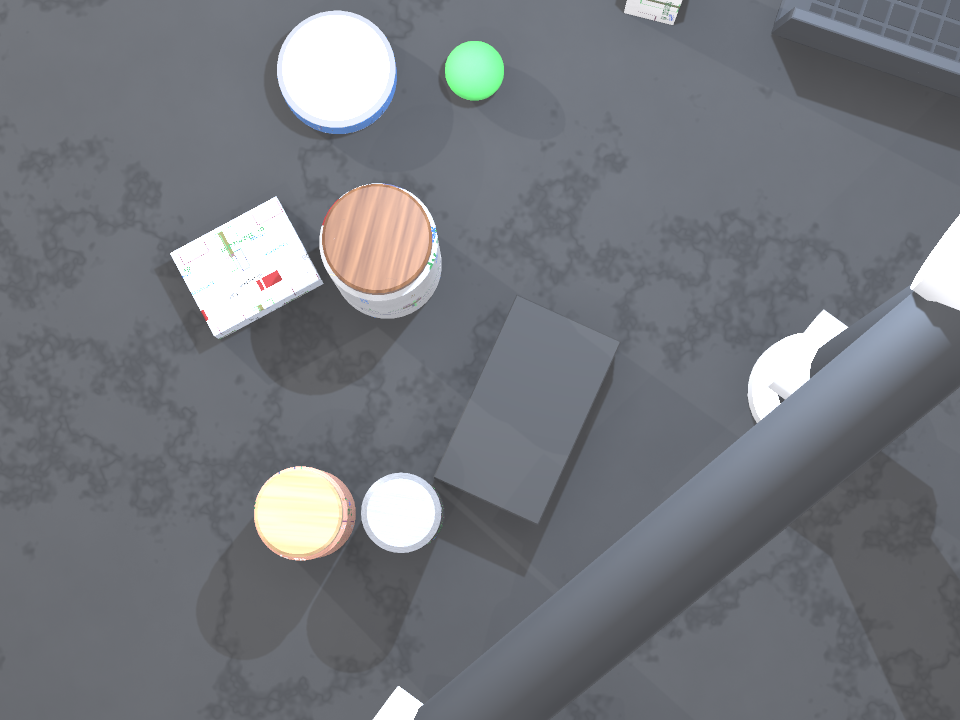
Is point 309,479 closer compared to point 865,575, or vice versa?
point 309,479

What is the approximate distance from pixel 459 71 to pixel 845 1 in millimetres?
287

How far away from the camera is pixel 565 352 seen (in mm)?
1510

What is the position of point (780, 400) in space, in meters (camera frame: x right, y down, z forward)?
(0.211, 0.029, 1.533)

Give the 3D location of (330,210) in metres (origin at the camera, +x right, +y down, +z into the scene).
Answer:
(-0.098, -0.098, 1.431)

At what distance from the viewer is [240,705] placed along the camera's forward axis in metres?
1.558

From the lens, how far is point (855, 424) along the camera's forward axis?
1.025 m

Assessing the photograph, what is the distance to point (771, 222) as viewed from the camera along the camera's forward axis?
1583 mm

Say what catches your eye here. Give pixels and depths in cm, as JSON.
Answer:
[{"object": "box", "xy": [246, 268], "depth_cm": 154.9}, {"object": "ball", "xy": [474, 70], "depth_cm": 154.9}]

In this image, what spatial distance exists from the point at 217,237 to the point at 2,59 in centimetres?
21.4

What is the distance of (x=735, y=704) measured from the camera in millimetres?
1557

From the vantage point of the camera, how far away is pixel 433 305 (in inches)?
62.17

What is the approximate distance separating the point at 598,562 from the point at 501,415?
1.362 feet

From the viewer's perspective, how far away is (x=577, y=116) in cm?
158.9

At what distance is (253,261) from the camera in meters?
1.550

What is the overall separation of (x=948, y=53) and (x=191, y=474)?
0.626 m

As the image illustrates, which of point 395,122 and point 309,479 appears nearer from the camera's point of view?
point 309,479
